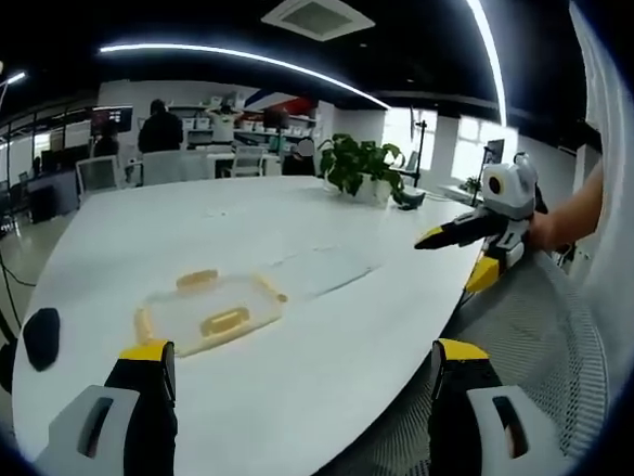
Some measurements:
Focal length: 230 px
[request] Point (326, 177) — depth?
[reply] Estimated at 993 millimetres.
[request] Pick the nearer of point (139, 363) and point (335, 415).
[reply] Looks like point (139, 363).
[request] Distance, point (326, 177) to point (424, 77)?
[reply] Approximately 4516 millimetres.
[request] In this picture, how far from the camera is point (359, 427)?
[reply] It's about 151 millimetres away.
